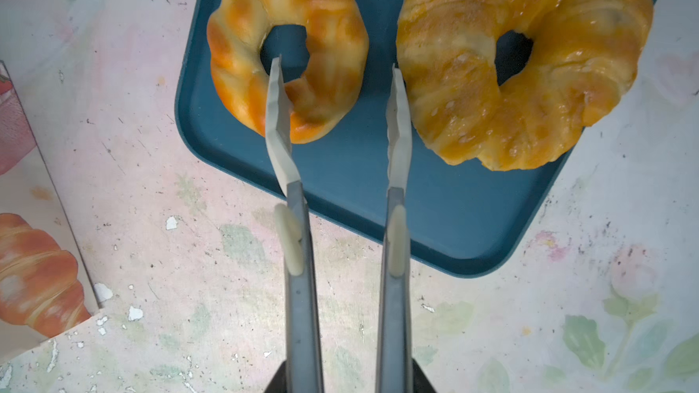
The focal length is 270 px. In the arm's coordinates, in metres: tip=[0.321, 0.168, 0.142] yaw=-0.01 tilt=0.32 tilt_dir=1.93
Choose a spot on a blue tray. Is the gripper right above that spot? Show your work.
Blue tray: pixel (451, 218)
Where the gripper would land: (360, 257)
Offset right in the image ≈ 0.070 m
Offset up in the image ≈ 0.033 m
Image right, in the arm's axes = (cos(yaw), sin(yaw)) = (cos(-0.01), sin(-0.01)) = (1.000, -0.010)
Image up, in the arm's axes = (-sin(yaw), cos(yaw)) = (0.010, 1.000)
Move = offset right × image right + offset up × image up = 0.070 × (1.000, -0.010) + 0.033 × (0.010, 1.000) = (0.070, 0.032) m
Goal = tip + move = (0.321, 0.168) + (0.070, 0.032) = (0.391, 0.200) m
Length of the move = √(0.070² + 0.032²) = 0.077 m
Lined up (within 0.02 m)? 0.077 ≥ 0.02, so no
